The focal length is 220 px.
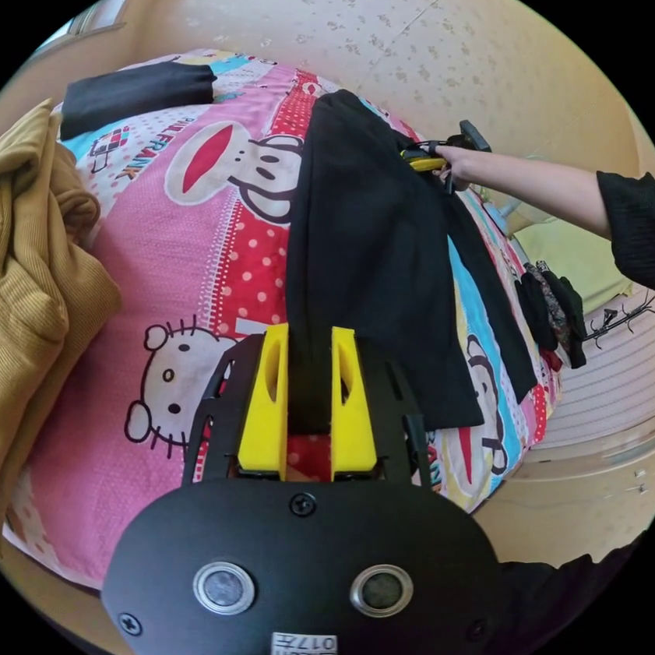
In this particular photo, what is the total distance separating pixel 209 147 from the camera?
17.2cm

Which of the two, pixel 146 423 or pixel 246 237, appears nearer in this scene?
pixel 146 423

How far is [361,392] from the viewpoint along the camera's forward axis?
86 mm

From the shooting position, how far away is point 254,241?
0.525 feet

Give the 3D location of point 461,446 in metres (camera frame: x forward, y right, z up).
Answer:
(0.178, 0.136, -0.116)

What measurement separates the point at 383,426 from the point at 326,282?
0.124m

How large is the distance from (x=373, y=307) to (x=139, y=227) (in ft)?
0.659

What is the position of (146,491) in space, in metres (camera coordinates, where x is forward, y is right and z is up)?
(0.066, -0.089, -0.081)

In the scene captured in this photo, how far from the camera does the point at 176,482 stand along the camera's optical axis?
7.6 cm

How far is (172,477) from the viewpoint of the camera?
77 mm

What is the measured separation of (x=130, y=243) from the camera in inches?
4.29

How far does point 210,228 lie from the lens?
0.477 ft

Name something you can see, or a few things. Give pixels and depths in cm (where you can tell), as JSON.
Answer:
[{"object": "mustard-coloured garment", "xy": [6, 287]}, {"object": "black pants", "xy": [372, 248], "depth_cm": 21.3}, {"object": "cartoon-print sheet", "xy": [193, 264], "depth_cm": 13.0}]

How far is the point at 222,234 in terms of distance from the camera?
149 millimetres

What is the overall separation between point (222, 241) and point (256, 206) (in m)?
0.053

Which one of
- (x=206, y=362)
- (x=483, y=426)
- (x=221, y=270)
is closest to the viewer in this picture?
(x=206, y=362)

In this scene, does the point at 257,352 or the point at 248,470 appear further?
the point at 257,352

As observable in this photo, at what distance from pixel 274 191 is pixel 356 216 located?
8.9 centimetres
